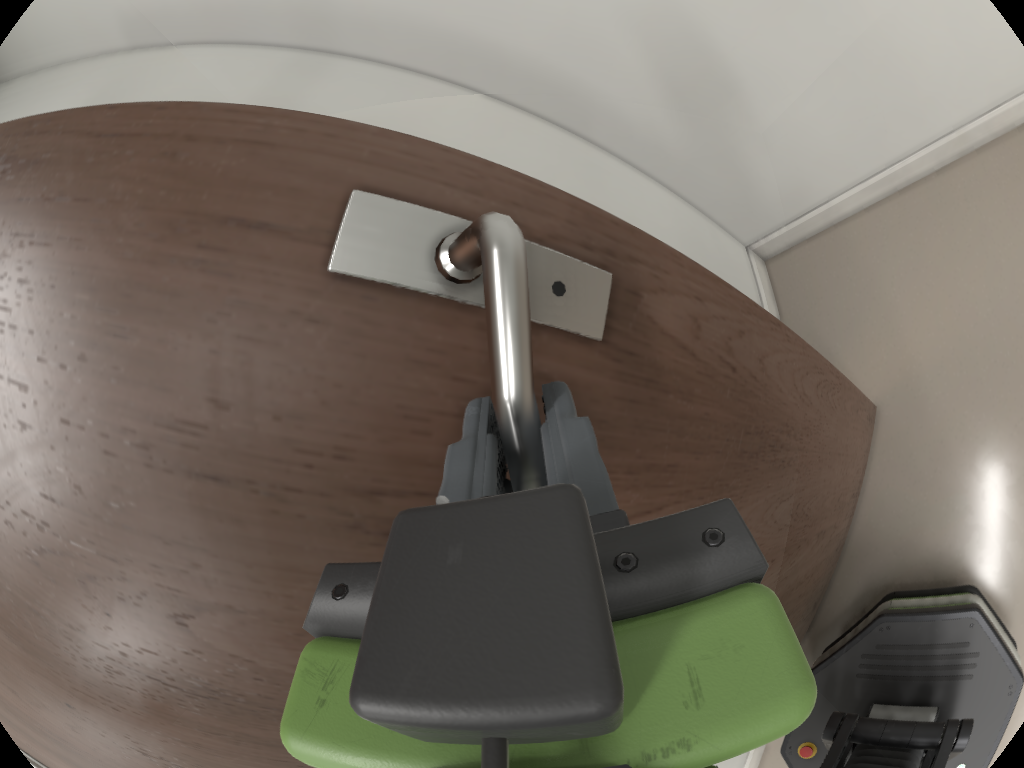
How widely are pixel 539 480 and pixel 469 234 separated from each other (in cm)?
9.4

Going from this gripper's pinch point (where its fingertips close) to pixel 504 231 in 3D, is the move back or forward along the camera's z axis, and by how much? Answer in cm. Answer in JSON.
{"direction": "back", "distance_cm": 4.2}

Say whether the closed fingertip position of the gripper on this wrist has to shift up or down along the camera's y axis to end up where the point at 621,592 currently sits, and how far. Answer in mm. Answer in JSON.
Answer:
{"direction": "down", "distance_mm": 22}

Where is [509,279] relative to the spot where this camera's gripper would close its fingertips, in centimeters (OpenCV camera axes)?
(-0.5, -4.8, -4.2)

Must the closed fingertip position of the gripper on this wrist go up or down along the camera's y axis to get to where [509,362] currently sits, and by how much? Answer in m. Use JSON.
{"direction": "up", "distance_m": 0.021}

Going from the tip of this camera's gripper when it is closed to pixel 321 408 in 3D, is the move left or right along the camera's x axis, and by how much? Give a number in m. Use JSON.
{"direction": "left", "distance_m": 0.092}

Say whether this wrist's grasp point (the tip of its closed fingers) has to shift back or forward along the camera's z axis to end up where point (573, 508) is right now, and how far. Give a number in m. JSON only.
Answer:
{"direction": "back", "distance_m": 0.108}

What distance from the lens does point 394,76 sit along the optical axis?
1.620ft

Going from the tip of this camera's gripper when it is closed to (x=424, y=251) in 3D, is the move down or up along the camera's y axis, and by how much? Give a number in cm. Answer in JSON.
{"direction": "up", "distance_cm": 7.6}

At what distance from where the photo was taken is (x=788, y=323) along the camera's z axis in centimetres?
87.0

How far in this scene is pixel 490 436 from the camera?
127 millimetres

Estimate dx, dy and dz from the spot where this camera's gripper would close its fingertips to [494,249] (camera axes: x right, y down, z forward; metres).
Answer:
(-0.010, -0.058, -0.042)

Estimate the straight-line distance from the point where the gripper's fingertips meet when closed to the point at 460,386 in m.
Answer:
0.04

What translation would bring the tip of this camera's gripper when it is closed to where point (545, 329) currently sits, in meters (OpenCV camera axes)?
(0.013, -0.043, 0.038)

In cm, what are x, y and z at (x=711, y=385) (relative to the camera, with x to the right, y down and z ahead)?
(15.5, 0.1, 25.9)

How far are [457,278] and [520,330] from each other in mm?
62

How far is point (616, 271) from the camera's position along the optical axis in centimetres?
21.2

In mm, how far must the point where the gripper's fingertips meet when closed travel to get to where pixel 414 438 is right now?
55

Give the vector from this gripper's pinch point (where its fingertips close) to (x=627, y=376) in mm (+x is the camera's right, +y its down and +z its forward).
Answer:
(67, -19, 64)
